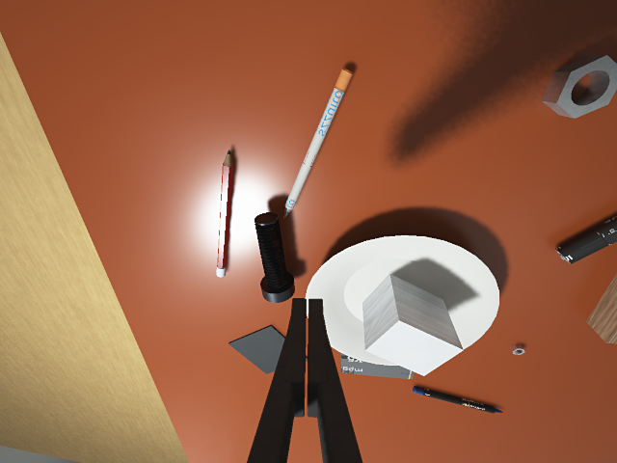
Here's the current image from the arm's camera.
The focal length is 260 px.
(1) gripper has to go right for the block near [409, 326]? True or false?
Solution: True.
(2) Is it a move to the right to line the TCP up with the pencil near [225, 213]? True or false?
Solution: False.
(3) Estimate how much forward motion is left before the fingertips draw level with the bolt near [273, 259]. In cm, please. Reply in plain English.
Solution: The along-axis distance from the fingertips to the bolt near [273, 259] works out to 8.2 centimeters.
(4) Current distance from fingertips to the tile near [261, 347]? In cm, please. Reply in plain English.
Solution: The distance from the fingertips to the tile near [261, 347] is 22.2 centimeters.
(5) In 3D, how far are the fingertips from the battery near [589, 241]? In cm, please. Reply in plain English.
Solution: The distance separating the battery near [589, 241] from the fingertips is 21.1 centimeters.
